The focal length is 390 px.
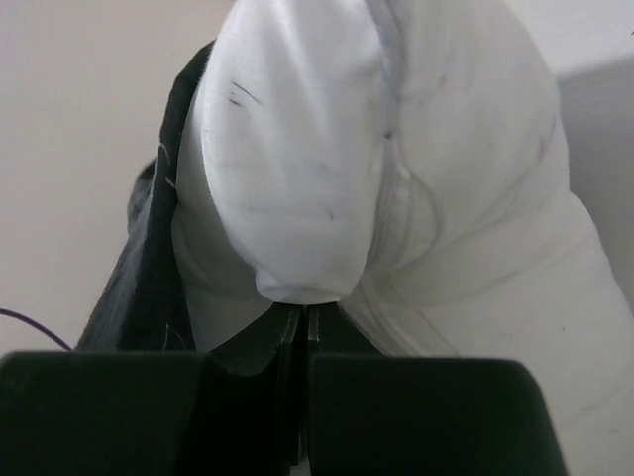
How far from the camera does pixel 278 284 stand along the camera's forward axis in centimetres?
11.7

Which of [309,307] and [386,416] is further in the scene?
[309,307]

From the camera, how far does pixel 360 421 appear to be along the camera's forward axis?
30 millimetres

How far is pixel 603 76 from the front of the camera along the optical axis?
0.708 feet

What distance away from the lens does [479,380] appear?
0.105 ft

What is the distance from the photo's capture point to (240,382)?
0.041 metres

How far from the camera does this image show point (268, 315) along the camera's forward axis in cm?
10.2

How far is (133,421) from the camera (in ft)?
0.099

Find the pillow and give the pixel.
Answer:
[317, 149]

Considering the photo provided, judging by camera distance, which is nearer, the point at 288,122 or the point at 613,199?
the point at 288,122

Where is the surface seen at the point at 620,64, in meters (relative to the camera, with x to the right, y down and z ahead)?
(0.164, -0.094, 0.209)

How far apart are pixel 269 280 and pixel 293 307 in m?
0.013

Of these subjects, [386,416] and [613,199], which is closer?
[386,416]

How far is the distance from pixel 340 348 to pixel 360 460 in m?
0.053

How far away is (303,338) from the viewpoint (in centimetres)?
9.1

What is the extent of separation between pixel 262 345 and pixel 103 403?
0.172 feet

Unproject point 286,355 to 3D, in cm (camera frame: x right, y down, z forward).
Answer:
(-0.7, 2.4, 7.8)
